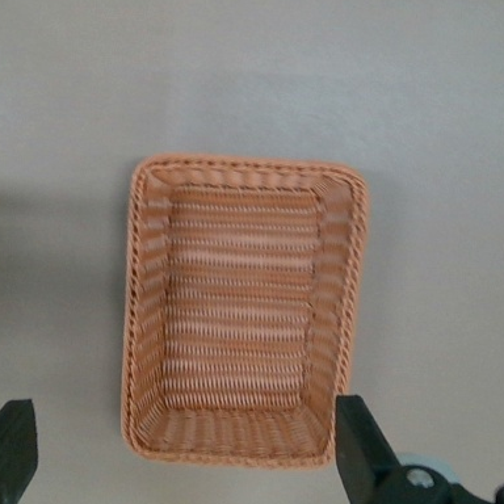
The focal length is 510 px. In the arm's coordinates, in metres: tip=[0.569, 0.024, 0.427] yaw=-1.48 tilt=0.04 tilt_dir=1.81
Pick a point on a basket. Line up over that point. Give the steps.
Basket: at (247, 244)
Where the gripper would land: (221, 229)
Offset right in the image ≈ 0.029 m
Offset up in the image ≈ -0.019 m
Image right, in the arm's axes = (cos(yaw), sin(yaw)) = (cos(-1.48), sin(-1.48)) = (0.091, -0.996)
Image up, in the arm's axes = (-sin(yaw), cos(yaw)) = (0.996, 0.091)
Move = offset right * image right + offset up * image up = 0.029 * (0.091, -0.996) + (-0.019) * (0.996, 0.091) = (-0.016, -0.031) m
Goal = tip + move = (0.569, 0.024) + (-0.016, -0.031) = (0.553, -0.007) m
Distance to move = sqrt((-0.016)^2 + (-0.031)^2) = 0.035 m
Lined up before the move (within 0.02 m)? 0.035 >= 0.02, so no
